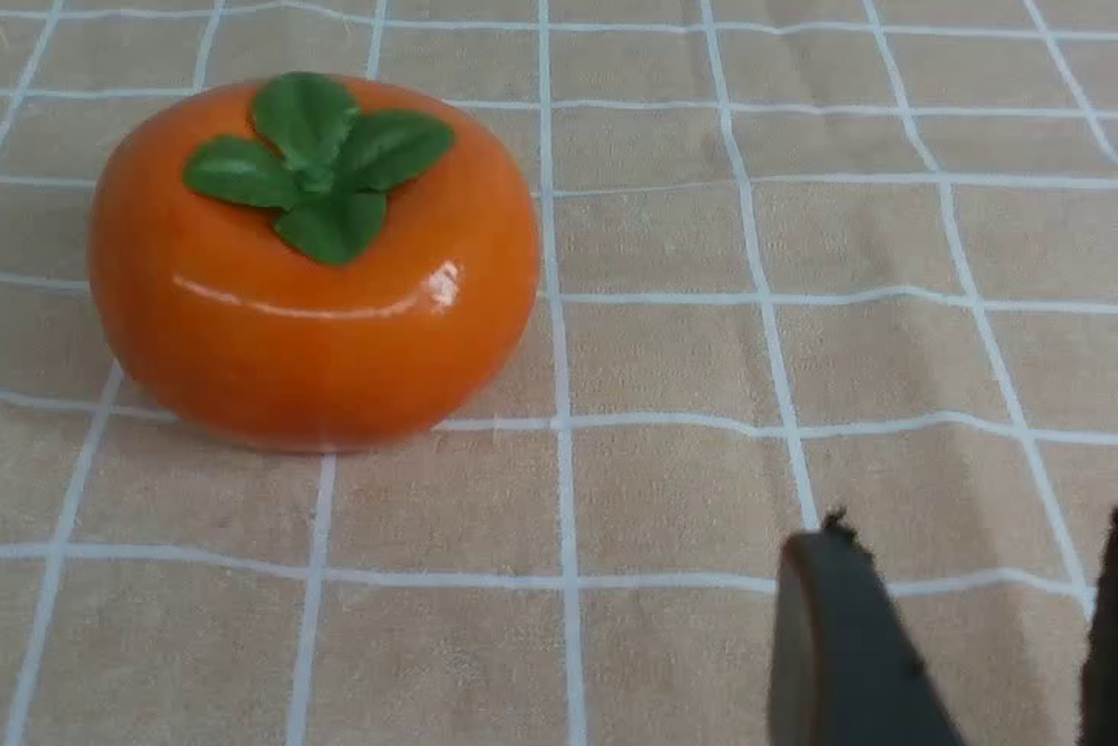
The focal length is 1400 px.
### width of the persimmon located at [314, 292]? Round it.
about 9 cm

### Looking at this photo, what's the depth of the persimmon located at [314, 292]? Round it.
about 25 cm

